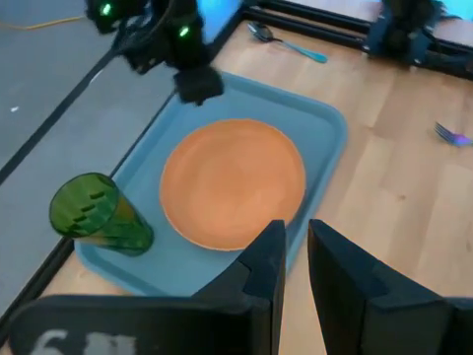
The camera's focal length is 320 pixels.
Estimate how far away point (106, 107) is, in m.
1.853
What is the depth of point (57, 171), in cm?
168.4
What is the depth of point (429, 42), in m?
0.656
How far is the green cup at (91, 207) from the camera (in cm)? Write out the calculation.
True size ≈ 13.6 cm
Opposite edges: (54, 197), (147, 224)
Apparent size = √((147 - 54)² + (224 - 197)²) = 97 px
Distance from the camera = focal length · true size / apparent size = 320 · 13.6 / 97 = 44.9 cm
